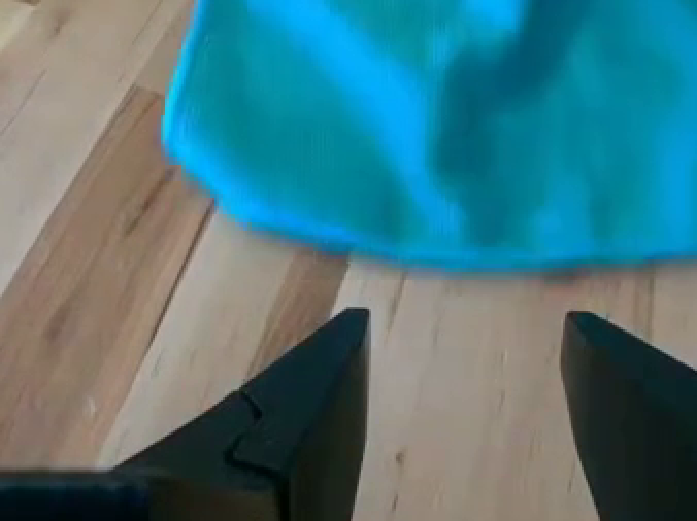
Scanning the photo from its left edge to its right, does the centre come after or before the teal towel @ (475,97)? before
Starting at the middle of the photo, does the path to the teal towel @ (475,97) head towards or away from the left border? away from
